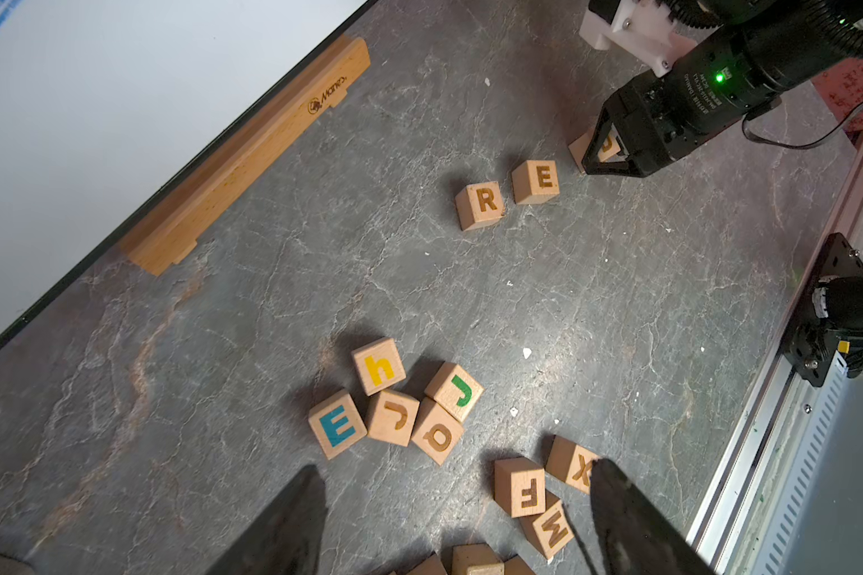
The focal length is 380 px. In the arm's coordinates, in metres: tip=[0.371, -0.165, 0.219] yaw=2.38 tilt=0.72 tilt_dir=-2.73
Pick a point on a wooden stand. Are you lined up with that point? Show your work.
Wooden stand: at (156, 244)
Spot straight below the gripper: (375, 392)
Offset right in the image ≈ -0.123 m
Offset up in the image ≈ 0.080 m
Image right, in the arm's axes = (cos(yaw), sin(yaw)) = (cos(2.38), sin(2.38)) = (-0.724, 0.690)
Image up, in the arm's axes = (-sin(yaw), cos(yaw)) = (-0.690, -0.724)
Move = offset right * image right + offset up * image up = -0.123 * (-0.724, 0.690) + 0.080 * (-0.690, -0.724) = (0.034, -0.143) m
New position = tip + move = (0.371, -0.165) + (0.034, -0.143) = (0.405, -0.308) m
Distance to move = sqrt(0.034^2 + (-0.143)^2) = 0.147 m
Lined up (within 0.02 m)? 0.147 >= 0.02, so no
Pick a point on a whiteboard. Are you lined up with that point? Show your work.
Whiteboard: at (104, 46)
Spot straight below the gripper: (375, 392)
Offset right in the image ≈ -0.131 m
Offset up in the image ≈ 0.149 m
Image right, in the arm's axes = (cos(yaw), sin(yaw)) = (cos(2.38), sin(2.38)) = (-0.724, 0.690)
Image up, in the arm's axes = (-sin(yaw), cos(yaw)) = (-0.690, -0.724)
Move = offset right * image right + offset up * image up = -0.131 * (-0.724, 0.690) + 0.149 * (-0.690, -0.724) = (-0.008, -0.198) m
New position = tip + move = (0.371, -0.165) + (-0.008, -0.198) = (0.363, -0.363) m
Distance to move = sqrt((-0.008)^2 + (-0.198)^2) = 0.198 m
Lined up (within 0.02 m)? 0.198 >= 0.02, so no
